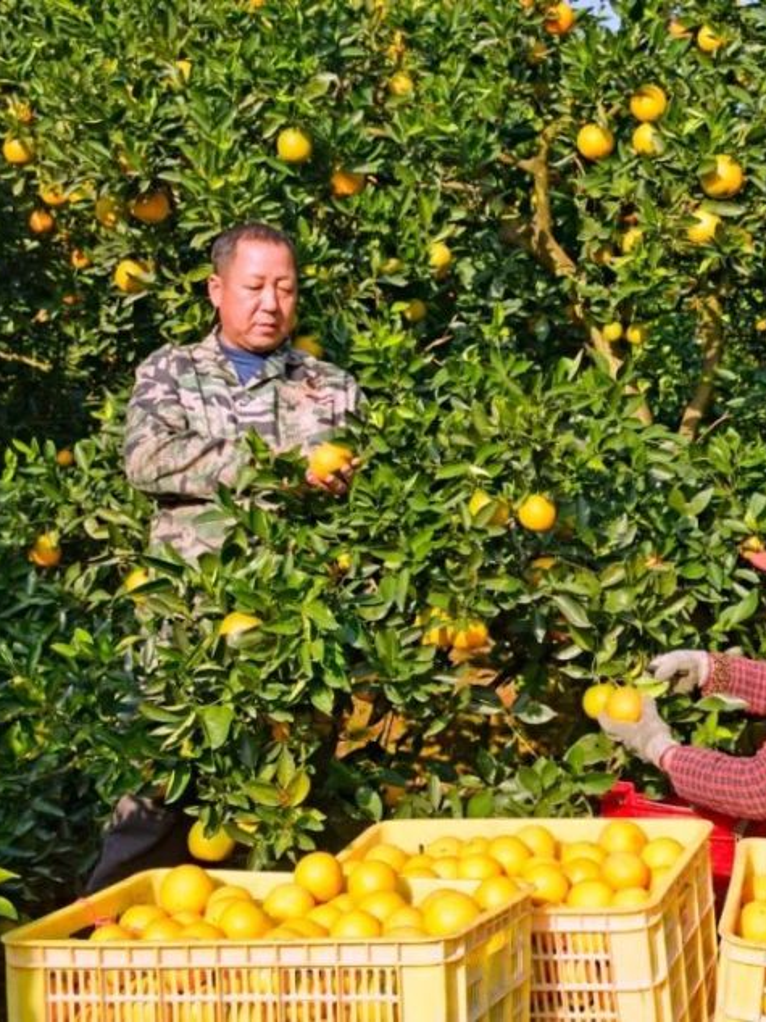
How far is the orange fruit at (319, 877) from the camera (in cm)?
259.4
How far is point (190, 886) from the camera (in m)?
2.549
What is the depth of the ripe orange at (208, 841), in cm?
314.8
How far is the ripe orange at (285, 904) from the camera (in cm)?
255.9
